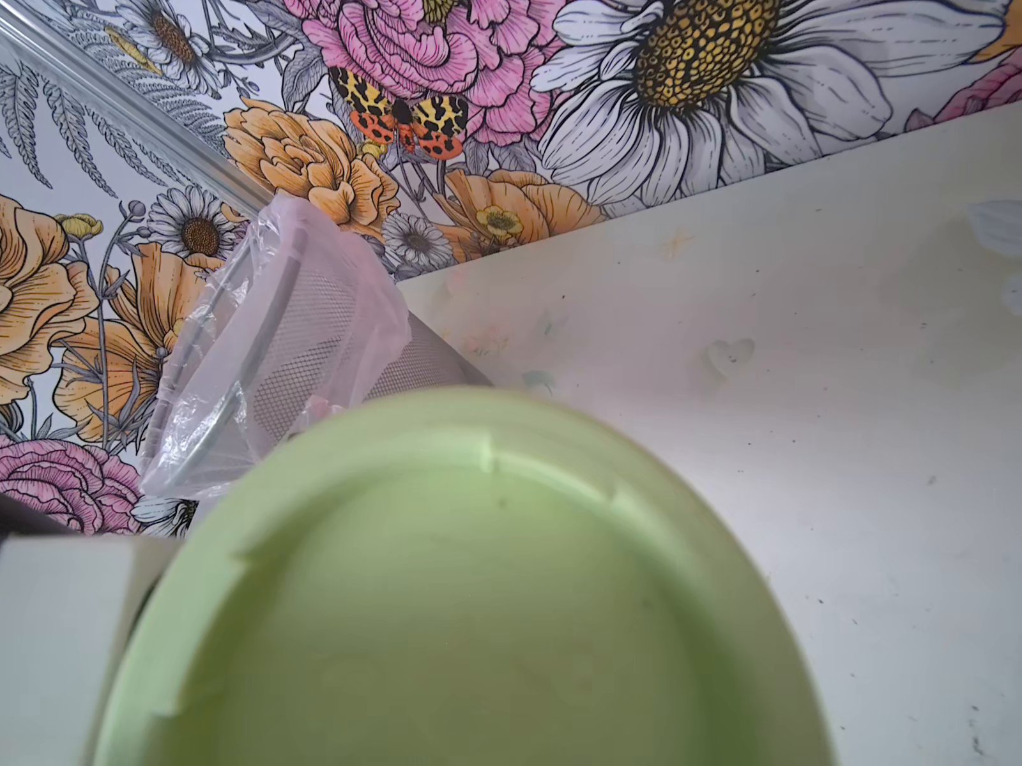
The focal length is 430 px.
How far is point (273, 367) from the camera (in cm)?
28.9
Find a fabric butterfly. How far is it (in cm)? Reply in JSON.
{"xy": [428, 123], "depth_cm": 47.5}
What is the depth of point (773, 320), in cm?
33.9
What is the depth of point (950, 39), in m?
0.282
